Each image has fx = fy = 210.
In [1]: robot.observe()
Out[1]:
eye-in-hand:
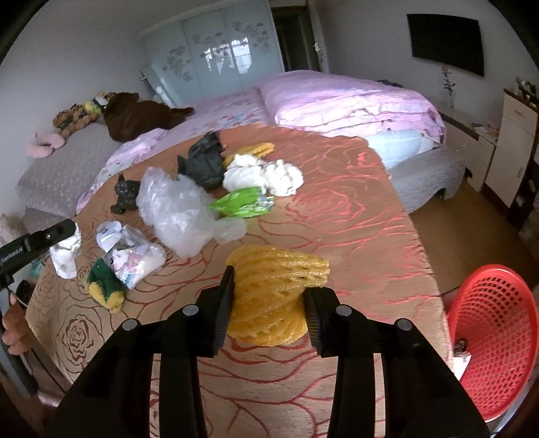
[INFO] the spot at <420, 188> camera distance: 76.3 cm.
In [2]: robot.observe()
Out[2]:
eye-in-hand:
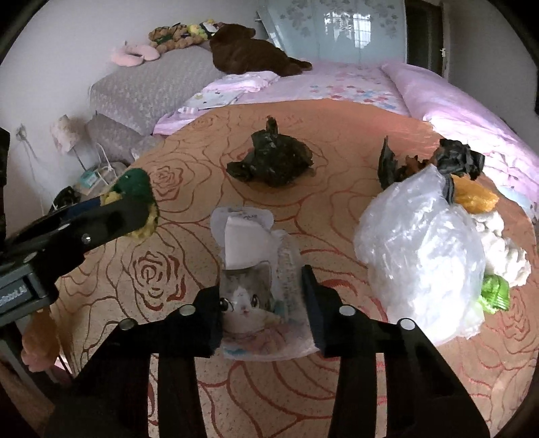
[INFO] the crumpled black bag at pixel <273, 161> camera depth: 15.7 cm.
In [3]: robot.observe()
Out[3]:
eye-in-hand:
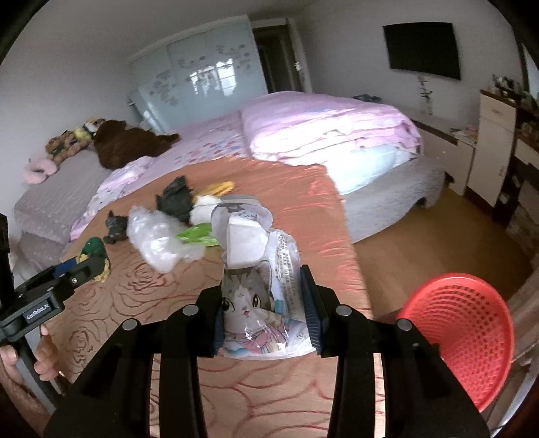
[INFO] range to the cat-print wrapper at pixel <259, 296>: 8.5 cm.
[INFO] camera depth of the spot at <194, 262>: 24.9 cm.
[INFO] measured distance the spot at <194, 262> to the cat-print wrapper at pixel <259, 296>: 18.7 cm.
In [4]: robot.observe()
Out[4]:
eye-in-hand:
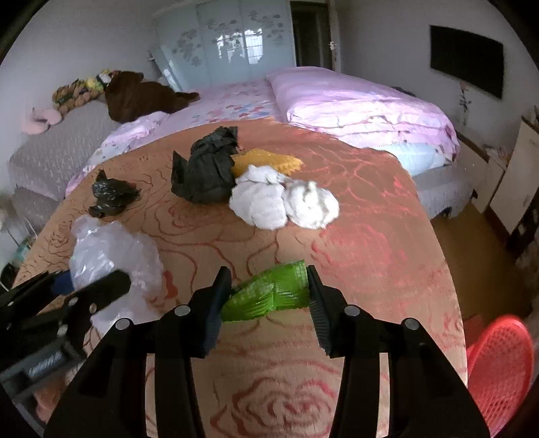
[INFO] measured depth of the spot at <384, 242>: 15.9 cm.
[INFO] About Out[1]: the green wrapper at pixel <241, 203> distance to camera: 18.9 cm.
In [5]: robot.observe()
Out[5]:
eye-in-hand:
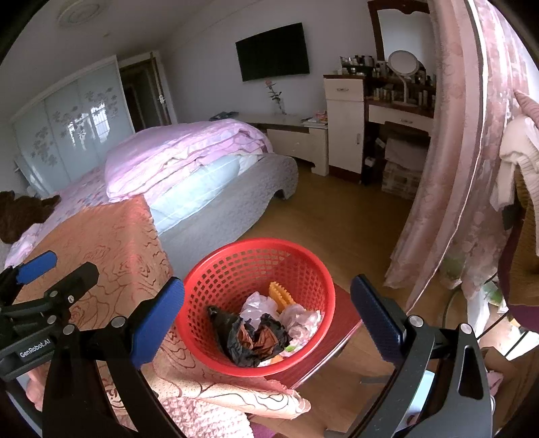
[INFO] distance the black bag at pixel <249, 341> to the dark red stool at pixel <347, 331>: 22.6 cm.
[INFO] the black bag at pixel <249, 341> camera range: 21.8 cm.
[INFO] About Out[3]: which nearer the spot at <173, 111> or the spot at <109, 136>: The spot at <109, 136>.
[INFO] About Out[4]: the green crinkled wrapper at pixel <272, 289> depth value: 9.7 cm.
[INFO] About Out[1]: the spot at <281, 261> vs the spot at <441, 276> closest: The spot at <281, 261>.
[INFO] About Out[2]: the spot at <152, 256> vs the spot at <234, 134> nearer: The spot at <152, 256>.
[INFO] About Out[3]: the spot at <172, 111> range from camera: 306.1 cm.
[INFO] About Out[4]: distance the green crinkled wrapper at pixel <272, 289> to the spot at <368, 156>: 24.8 cm.
